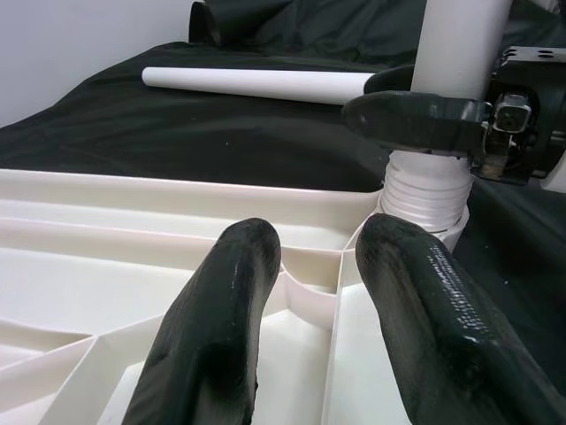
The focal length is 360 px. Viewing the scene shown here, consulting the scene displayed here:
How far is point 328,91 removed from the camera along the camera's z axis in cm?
37.6

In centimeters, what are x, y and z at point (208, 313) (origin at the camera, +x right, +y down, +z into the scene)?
(-1.3, 1.7, 6.1)

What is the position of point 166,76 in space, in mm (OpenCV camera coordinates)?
(-157, -179, 477)

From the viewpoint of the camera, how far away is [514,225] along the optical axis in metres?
0.256

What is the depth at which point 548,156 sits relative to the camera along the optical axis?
14.6 cm

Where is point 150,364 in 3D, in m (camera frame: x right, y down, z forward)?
(-0.023, 0.026, 0.060)

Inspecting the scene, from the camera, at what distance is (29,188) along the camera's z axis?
0.298 m

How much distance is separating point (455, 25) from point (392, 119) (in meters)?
0.045

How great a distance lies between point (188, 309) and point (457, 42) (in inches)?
6.08

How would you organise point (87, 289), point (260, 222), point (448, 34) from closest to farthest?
point (260, 222)
point (448, 34)
point (87, 289)

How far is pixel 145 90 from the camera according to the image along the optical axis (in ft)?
1.677

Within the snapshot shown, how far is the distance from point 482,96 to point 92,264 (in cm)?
25.3

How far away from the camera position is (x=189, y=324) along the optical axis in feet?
0.197

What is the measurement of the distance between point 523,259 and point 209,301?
239 mm

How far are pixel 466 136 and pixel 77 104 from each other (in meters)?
0.508

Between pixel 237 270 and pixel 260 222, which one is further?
pixel 260 222

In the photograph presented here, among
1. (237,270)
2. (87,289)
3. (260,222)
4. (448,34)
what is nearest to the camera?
(237,270)

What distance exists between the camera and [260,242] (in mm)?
85

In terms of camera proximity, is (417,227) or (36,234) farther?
(36,234)

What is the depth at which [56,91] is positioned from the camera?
471 millimetres

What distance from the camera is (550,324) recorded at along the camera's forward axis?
0.646 feet

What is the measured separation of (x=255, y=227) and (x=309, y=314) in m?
0.116

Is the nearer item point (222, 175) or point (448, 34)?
point (448, 34)
